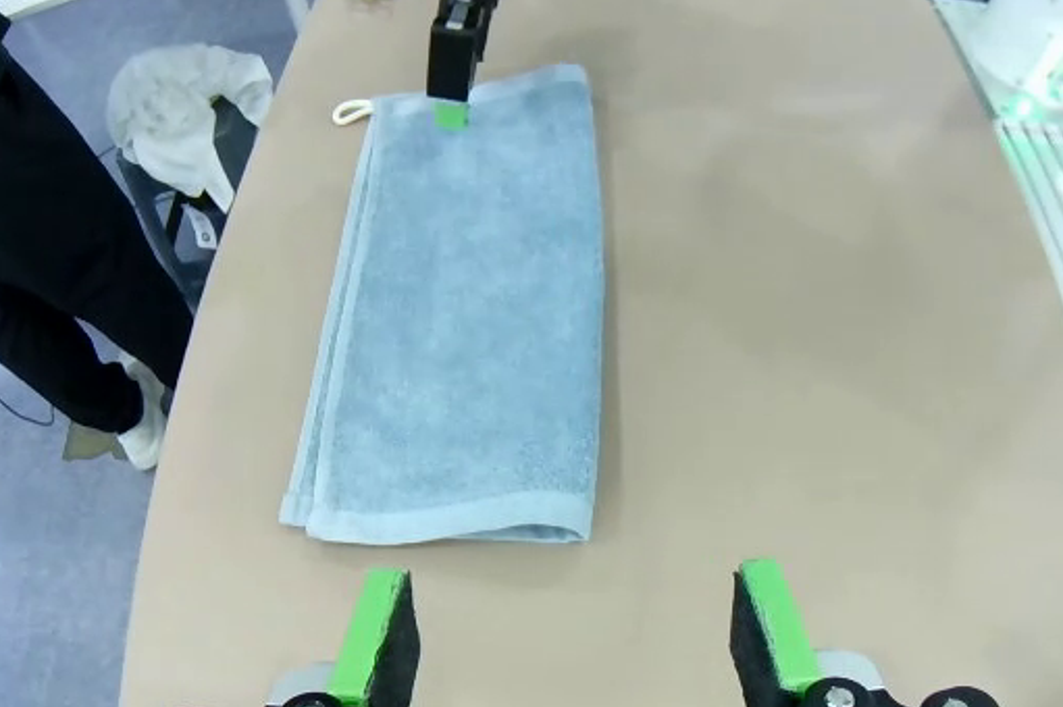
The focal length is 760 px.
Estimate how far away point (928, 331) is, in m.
0.442
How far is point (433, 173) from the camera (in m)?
0.514
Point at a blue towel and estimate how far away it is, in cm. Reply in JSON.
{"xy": [454, 400], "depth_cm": 43.2}
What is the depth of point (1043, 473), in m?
0.395
